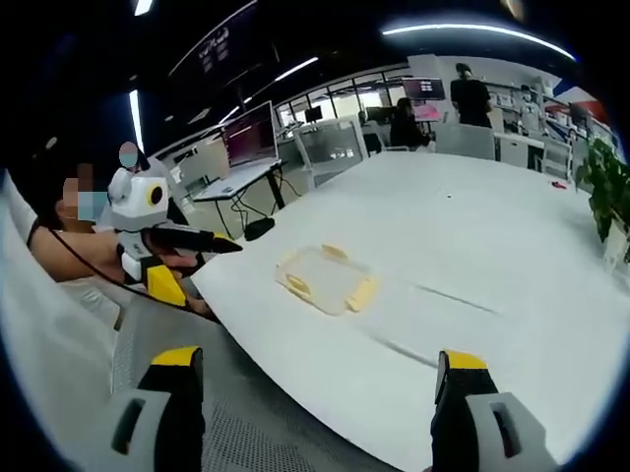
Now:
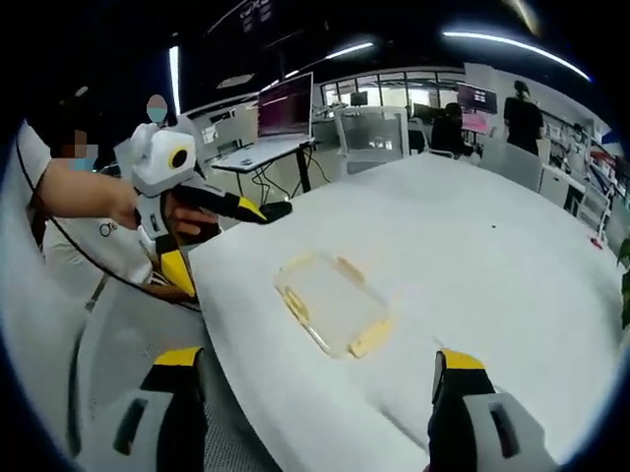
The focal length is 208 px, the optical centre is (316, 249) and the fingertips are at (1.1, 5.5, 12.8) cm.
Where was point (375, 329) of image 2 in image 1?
[363, 286]
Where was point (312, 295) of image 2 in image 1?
[308, 275]
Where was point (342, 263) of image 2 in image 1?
[326, 249]
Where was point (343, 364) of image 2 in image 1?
[344, 318]
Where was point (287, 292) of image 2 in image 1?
[289, 278]
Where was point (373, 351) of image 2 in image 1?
[368, 304]
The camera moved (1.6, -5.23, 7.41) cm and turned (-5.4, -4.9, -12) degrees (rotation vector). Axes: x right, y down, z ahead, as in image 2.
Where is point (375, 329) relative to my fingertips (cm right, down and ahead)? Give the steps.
Same point in image 1: (363, 286)
Lens distortion: too large to triangulate
Depth: about 24.4 cm
Right of the camera: about 7.5 cm
Down from the camera: about 10.2 cm
Offset = (right, down, depth) - fingertips = (7.5, 10.2, 24.4) - (1.1, 5.5, 12.8) = (6.4, 4.7, 11.6) cm
Between the fingers? no
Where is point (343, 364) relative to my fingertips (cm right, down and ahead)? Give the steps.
Same point in image 1: (344, 318)
Lens distortion: too large to triangulate
Depth: about 21.5 cm
Right of the camera: about 3.2 cm
Down from the camera: about 13.5 cm
Offset = (right, down, depth) - fingertips = (3.2, 13.5, 21.5) - (1.1, 5.5, 12.8) = (2.1, 8.0, 8.7) cm
Between the fingers? no
